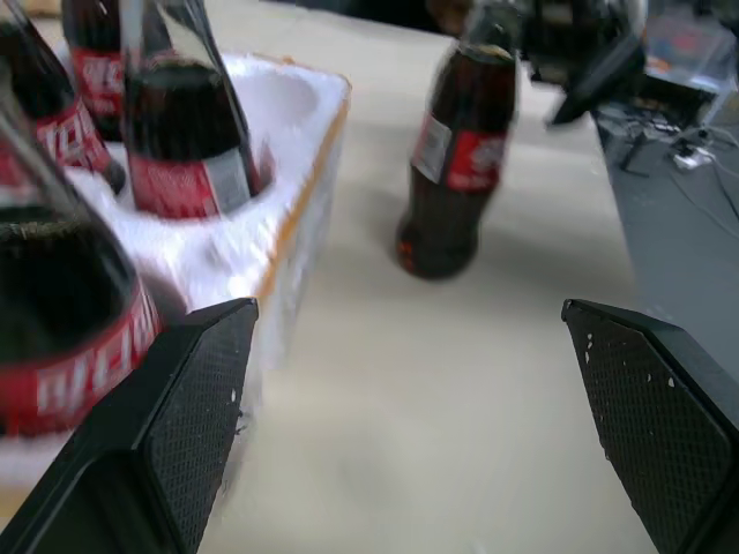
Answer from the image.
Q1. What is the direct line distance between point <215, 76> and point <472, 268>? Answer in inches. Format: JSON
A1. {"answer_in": 8}

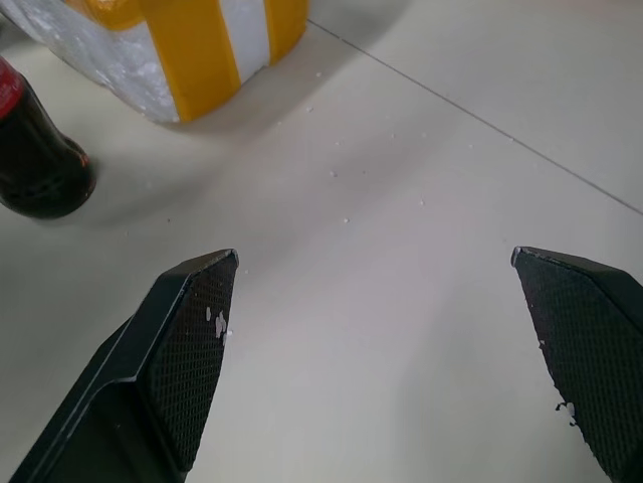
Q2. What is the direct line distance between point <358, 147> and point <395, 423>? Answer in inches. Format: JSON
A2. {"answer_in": 7}

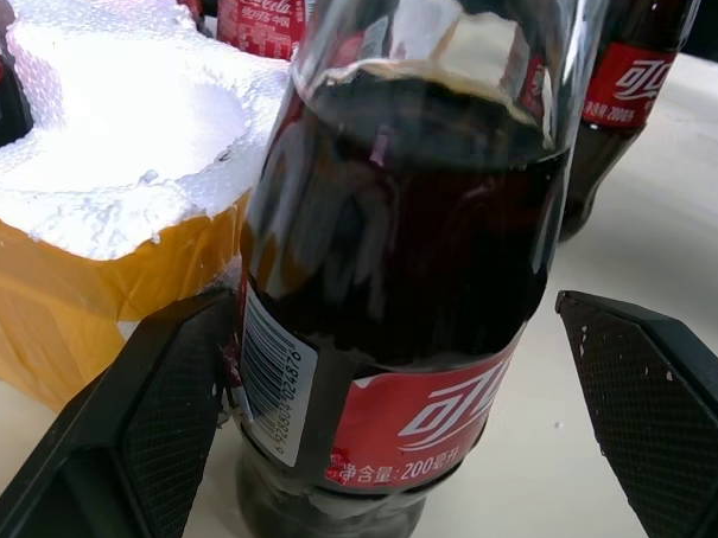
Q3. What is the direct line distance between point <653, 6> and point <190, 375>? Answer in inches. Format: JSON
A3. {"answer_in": 9}

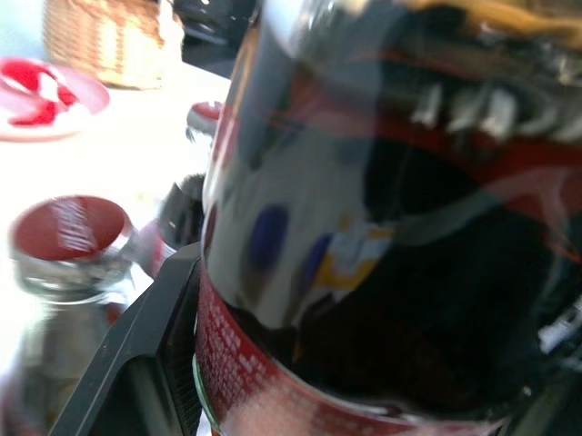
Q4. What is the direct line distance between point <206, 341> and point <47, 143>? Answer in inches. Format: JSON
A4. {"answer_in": 18}

